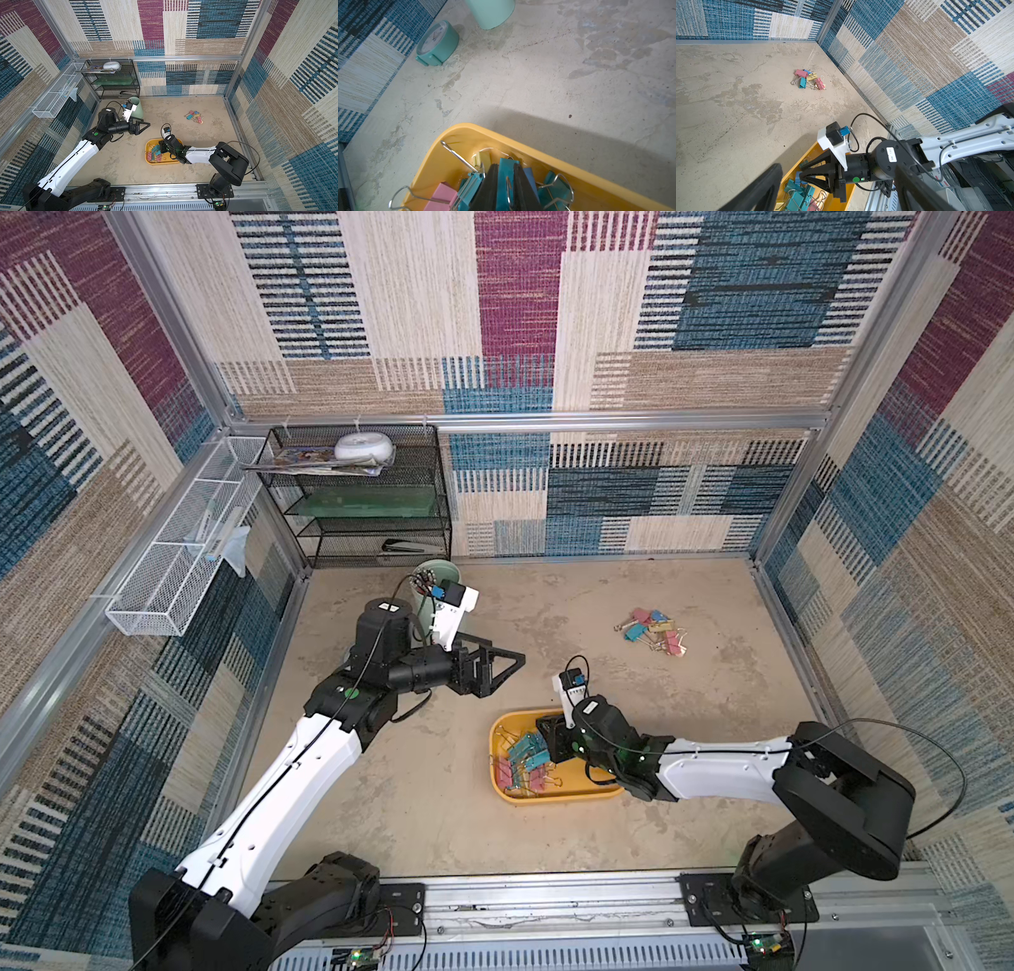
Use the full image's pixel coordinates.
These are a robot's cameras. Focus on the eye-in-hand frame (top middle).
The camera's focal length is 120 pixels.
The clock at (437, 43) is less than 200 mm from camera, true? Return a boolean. false
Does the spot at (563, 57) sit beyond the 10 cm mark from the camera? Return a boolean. true
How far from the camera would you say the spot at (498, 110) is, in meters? 0.199
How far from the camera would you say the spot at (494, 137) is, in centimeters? 10.9
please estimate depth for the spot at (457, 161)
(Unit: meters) 0.165
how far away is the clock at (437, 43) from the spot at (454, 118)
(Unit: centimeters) 19.5
